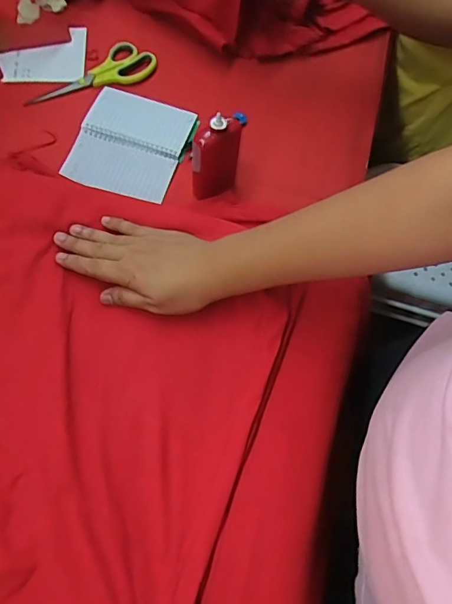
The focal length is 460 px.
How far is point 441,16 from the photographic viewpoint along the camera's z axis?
1.956ft

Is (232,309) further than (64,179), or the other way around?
(64,179)

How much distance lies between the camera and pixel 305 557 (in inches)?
17.67

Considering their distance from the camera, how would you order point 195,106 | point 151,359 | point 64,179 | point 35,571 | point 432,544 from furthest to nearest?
point 195,106
point 64,179
point 151,359
point 35,571
point 432,544

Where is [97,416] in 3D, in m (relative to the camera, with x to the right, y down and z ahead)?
(-0.120, 0.106, 0.430)

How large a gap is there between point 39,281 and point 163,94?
1.056 ft

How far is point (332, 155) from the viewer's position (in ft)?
2.068

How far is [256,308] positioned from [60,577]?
11.41 inches

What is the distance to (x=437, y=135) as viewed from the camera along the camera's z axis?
2.795 feet

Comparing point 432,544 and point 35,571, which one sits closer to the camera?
point 432,544

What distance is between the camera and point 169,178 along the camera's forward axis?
589 mm

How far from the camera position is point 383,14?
62.5 cm

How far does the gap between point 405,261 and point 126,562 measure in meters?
0.338

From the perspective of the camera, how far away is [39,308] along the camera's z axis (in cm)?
47.2

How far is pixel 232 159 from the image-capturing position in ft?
1.731

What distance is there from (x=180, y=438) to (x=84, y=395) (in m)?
0.100

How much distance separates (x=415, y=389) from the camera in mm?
348

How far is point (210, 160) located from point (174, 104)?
0.175 m

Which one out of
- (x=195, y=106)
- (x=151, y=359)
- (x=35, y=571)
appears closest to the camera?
(x=35, y=571)

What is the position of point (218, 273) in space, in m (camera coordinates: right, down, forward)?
(-0.007, -0.027, 0.432)

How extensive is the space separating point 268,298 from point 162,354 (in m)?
0.121

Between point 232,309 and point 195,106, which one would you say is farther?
point 195,106

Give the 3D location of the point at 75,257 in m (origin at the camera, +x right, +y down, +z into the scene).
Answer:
(-0.160, -0.047, 0.494)
